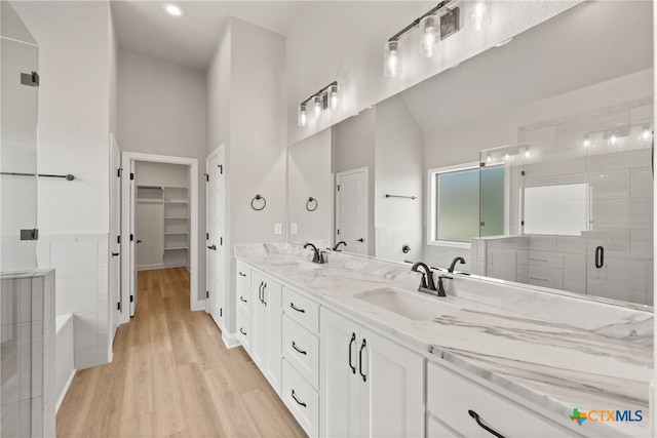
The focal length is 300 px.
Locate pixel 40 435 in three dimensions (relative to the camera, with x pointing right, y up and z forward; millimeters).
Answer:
(-1240, -932, 1284)

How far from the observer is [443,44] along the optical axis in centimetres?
148

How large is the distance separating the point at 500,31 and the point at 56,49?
330 cm

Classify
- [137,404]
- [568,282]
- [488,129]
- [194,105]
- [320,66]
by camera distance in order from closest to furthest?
1. [568,282]
2. [488,129]
3. [137,404]
4. [320,66]
5. [194,105]

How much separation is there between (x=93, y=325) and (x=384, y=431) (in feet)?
8.79

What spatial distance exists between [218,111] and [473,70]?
280cm

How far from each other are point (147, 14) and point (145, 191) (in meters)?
4.72

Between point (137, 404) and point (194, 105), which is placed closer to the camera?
point (137, 404)

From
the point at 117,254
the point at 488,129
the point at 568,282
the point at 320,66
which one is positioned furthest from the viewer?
the point at 117,254

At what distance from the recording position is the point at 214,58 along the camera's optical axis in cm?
363

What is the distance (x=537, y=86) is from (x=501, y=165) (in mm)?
328

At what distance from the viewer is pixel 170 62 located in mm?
3840

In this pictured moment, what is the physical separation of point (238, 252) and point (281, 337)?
1240mm

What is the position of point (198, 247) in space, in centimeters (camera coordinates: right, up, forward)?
(-173, -38, 397)

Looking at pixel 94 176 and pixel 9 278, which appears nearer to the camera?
pixel 9 278

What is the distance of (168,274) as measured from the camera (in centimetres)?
627

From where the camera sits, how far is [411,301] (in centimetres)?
151

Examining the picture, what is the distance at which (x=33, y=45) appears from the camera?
1514 mm

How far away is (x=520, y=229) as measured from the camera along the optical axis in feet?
4.06

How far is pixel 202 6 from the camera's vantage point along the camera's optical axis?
280 centimetres

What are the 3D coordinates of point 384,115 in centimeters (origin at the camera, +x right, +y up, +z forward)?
(37, 68, 197)

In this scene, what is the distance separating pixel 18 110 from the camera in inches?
54.7
